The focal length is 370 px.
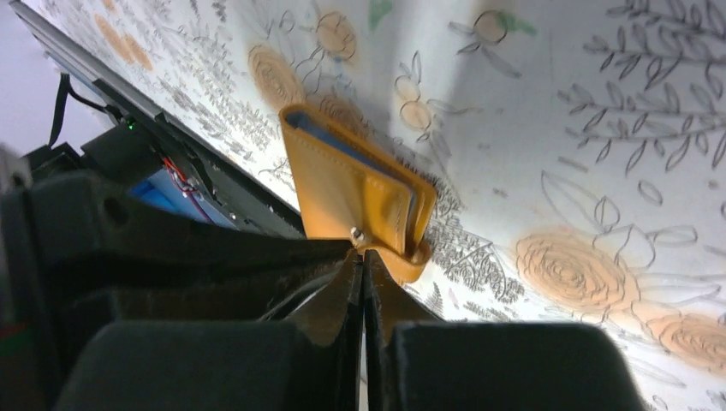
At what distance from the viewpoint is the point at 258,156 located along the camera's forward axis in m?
0.25

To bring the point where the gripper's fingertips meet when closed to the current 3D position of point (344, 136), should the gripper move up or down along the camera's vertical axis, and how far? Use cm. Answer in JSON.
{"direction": "up", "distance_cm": 5.0}

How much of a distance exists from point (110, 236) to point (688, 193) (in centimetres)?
13.5

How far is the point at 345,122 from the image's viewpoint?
0.16 m

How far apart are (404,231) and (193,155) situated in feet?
0.92

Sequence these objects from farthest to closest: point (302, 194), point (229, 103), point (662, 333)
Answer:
point (229, 103)
point (302, 194)
point (662, 333)

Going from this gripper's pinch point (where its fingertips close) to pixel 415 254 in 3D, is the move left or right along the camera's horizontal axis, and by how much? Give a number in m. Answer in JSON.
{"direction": "right", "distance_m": 0.025}

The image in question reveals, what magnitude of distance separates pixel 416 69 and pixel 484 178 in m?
0.04

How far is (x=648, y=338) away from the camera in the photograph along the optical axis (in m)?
0.12

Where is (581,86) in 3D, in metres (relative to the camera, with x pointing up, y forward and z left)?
(0.029, 0.086, -0.050)

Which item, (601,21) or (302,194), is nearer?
(601,21)

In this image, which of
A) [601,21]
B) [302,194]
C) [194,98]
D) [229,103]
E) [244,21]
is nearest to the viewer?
[601,21]

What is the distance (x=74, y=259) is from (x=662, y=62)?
0.13 meters

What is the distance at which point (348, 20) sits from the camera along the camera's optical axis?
0.12m

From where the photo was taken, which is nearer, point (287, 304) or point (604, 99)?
point (604, 99)

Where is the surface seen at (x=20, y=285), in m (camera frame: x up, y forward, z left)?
(-0.015, 0.075, 0.070)

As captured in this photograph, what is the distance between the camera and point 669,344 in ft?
0.40

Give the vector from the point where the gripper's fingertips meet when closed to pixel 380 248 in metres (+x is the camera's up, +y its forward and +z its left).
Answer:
(0.000, 0.027, -0.007)

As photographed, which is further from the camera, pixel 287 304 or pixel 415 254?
pixel 415 254

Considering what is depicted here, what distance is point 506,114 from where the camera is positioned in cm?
10.4

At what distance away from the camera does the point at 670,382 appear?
5.19 inches

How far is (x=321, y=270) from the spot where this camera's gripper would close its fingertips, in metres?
0.02

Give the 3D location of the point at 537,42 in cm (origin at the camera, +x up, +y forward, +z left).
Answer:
(3.9, 8.6, -4.0)

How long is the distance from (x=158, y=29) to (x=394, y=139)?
7.03 inches

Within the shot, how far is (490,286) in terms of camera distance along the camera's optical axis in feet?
0.55

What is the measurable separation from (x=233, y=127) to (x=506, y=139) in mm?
196

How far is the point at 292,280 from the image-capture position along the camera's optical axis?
0.14m
